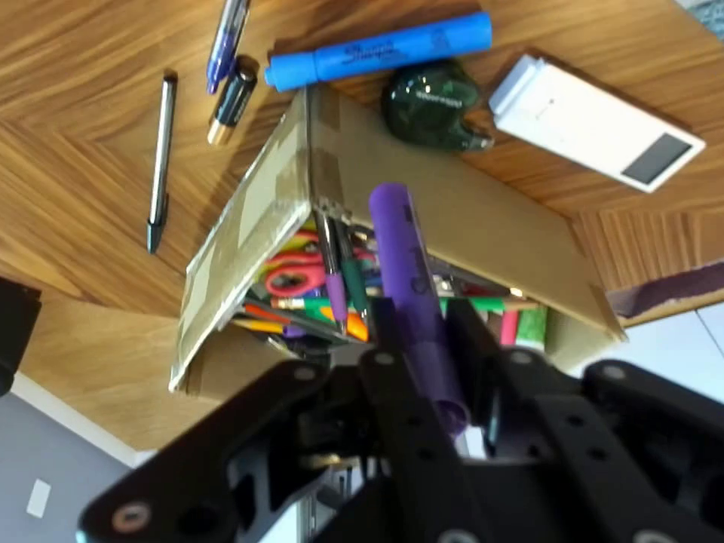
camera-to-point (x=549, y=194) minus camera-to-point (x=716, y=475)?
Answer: The gap is 30 centimeters.
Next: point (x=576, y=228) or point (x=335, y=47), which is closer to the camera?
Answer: Closer: point (x=335, y=47)
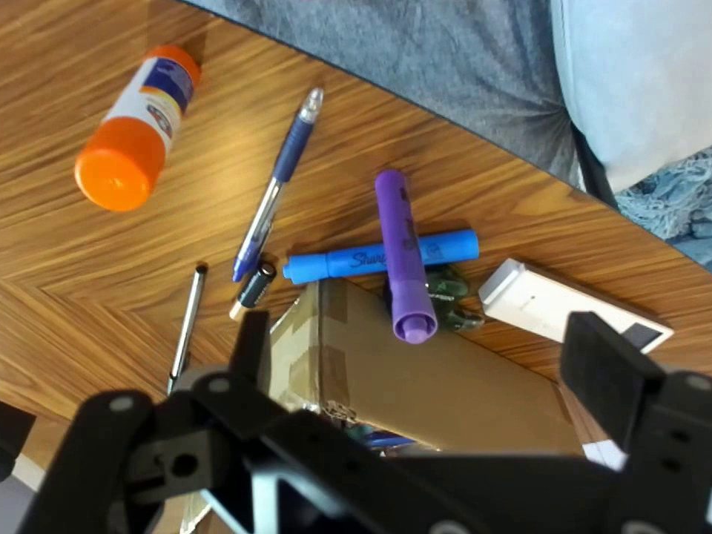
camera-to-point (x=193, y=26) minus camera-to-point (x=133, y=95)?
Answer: The gap is 4 centimeters.
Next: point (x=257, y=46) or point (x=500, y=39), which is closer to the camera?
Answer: Closer: point (x=257, y=46)
